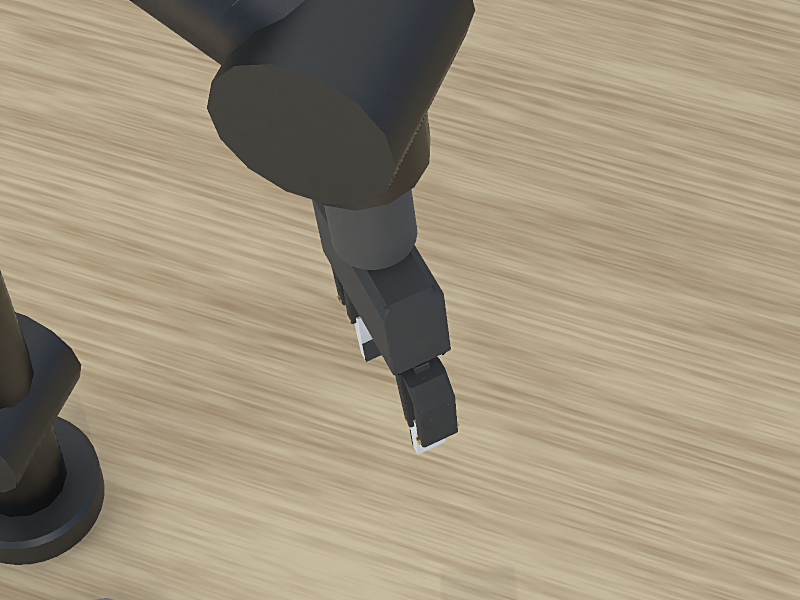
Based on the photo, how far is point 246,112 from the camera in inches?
32.77

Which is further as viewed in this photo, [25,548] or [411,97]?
[25,548]

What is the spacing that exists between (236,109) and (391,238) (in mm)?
139

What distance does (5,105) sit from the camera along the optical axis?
169.2 cm

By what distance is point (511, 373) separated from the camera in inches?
60.32

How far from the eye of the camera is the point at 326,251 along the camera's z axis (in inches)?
40.70

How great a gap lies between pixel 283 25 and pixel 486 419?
0.738 meters

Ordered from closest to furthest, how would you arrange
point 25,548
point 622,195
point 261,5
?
point 261,5 < point 25,548 < point 622,195

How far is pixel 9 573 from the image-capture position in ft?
4.713

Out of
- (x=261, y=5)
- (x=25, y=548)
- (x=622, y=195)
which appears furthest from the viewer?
(x=622, y=195)

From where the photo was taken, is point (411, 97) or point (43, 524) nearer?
point (411, 97)

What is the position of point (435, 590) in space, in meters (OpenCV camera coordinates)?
(0.027, 0.219, 1.426)

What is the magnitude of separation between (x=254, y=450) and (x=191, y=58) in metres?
0.415

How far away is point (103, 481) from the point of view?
1469mm

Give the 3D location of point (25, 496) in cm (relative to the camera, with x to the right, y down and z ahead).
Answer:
(-27.8, 14.6, 140.1)

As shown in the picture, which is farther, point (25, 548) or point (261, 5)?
point (25, 548)

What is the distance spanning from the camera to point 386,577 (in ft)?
4.699

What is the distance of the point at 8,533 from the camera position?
1.416 meters

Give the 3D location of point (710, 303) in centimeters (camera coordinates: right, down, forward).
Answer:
(25.8, 0.3, 156.9)

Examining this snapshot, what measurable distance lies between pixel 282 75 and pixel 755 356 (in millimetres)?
826

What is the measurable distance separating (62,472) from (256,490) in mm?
151

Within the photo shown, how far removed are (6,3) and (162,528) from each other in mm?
575

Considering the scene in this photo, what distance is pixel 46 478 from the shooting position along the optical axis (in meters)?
1.402
